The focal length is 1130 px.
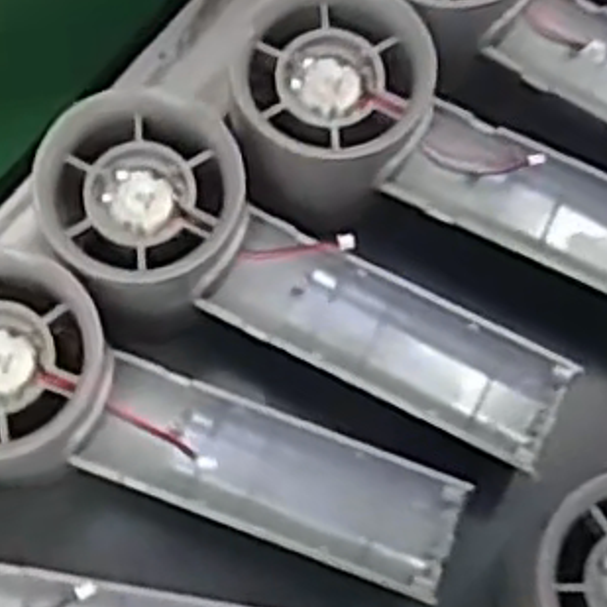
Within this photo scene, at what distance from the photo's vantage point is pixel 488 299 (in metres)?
0.351

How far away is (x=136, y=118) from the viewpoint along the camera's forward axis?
1.044ft

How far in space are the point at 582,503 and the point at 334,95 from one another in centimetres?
13.3

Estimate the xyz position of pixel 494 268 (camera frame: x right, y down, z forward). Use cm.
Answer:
(5.8, -1.1, 35.0)

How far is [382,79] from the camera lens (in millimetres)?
329

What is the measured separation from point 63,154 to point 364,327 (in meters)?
0.099

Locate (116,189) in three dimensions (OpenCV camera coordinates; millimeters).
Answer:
(-53, -32, 316)

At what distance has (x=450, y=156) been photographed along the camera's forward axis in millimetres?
346

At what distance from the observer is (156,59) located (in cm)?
37.8

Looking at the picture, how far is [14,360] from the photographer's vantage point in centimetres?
29.9

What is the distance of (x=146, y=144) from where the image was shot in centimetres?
31.7

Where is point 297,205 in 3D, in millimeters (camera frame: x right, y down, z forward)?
(-2, -30, 343)

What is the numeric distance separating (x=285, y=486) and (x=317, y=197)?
0.087 meters

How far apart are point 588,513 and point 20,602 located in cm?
15.0

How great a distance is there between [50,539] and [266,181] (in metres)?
0.125

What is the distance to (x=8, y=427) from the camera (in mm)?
291

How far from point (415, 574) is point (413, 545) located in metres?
0.012

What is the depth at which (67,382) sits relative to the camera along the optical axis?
295 mm
